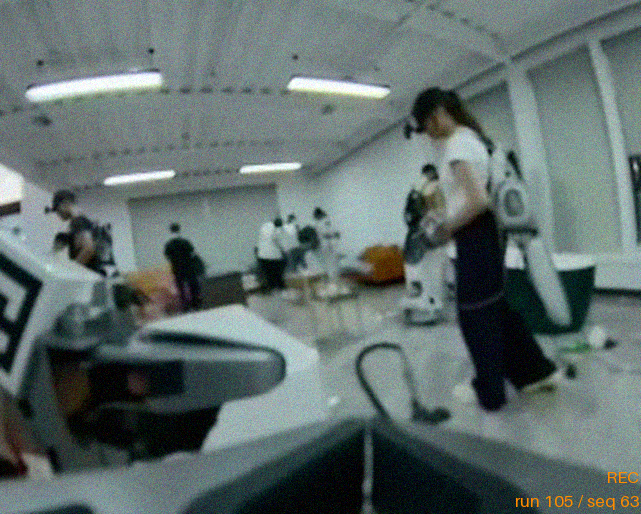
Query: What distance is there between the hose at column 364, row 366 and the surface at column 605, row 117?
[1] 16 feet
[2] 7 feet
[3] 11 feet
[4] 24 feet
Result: 3
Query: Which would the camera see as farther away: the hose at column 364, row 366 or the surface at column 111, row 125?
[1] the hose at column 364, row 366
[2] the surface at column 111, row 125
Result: 2
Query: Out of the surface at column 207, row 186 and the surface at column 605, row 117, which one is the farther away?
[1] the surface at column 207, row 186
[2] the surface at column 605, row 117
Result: 1
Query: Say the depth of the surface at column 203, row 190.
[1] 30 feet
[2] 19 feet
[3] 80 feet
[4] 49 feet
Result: 2
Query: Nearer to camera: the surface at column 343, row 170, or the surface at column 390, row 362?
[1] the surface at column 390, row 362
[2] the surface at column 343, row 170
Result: 1
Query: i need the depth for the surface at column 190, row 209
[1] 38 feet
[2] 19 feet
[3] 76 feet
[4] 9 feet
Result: 2
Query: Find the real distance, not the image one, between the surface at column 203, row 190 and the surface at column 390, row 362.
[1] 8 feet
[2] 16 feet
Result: 2
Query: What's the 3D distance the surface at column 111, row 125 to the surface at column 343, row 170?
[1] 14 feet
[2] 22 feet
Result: 1
